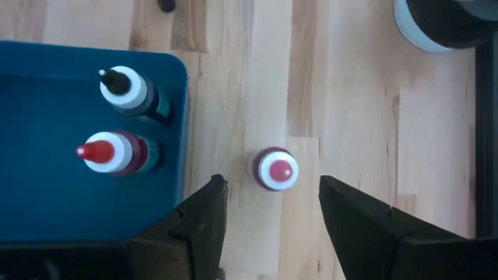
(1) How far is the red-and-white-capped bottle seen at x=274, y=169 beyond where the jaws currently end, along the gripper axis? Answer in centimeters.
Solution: 6.0 cm
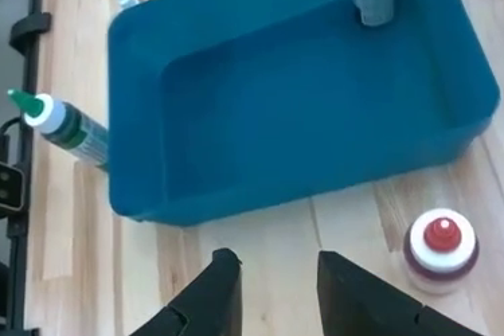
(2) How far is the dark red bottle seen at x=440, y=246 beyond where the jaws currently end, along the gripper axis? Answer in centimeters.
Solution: 7.4 cm
